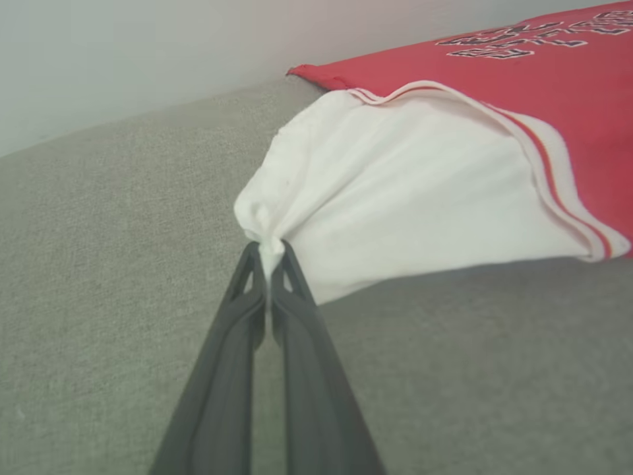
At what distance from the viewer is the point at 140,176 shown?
0.228 meters

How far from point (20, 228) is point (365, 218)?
24.3cm

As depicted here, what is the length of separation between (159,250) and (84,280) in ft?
0.152

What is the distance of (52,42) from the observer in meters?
0.356

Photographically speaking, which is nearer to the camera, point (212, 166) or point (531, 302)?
point (531, 302)

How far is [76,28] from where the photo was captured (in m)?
0.355

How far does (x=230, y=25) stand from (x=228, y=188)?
32.9 cm

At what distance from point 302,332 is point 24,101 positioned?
560 millimetres

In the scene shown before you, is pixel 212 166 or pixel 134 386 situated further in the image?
pixel 212 166

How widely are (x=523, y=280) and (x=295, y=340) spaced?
13.9 cm

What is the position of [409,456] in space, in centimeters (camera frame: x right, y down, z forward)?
(3.5, 8.2, 12.5)

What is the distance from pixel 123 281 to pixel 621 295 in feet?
0.818

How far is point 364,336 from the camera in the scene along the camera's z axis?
0.492ft

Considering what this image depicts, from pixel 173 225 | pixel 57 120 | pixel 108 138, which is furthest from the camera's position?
pixel 57 120

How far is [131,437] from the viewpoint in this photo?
0.420 ft

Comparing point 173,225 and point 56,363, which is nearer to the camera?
point 56,363

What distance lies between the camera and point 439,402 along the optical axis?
135mm

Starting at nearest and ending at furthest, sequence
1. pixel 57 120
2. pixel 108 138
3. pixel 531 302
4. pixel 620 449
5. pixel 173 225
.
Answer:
pixel 620 449, pixel 531 302, pixel 173 225, pixel 108 138, pixel 57 120

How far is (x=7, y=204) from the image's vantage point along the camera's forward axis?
225 mm

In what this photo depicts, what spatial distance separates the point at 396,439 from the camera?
0.128 m

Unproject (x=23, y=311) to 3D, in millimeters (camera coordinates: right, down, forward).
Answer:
(-167, 43, 164)

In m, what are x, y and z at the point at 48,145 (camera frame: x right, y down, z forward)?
(-0.268, -0.092, 0.289)

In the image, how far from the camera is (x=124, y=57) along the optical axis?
1.305ft
